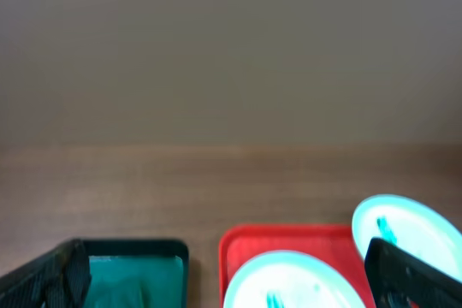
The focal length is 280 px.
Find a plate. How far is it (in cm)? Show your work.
Location: (283, 279)
Opposite edges: (232, 279), (345, 279)
Apparent size = 345 − 232 = 113 px
True size ≈ 15.9 cm
Distance = focal length × true size ÷ apparent size = 280 × 15.9 ÷ 113 = 39.4 cm
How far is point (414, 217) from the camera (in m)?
0.48
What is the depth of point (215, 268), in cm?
41.0
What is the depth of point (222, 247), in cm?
41.9
